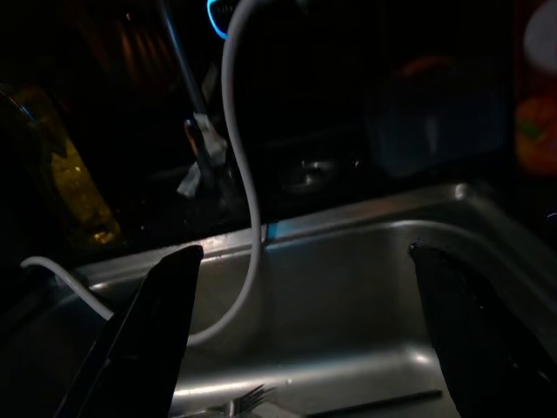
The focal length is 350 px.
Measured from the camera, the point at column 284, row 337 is 0.444 m away.
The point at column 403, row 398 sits 0.388 m from the camera.
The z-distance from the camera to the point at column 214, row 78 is 0.426 m.
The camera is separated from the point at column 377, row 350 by 0.431 m.
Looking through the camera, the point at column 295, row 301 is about 0.420 m away.
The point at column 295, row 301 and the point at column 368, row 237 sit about 0.120 m from each other.
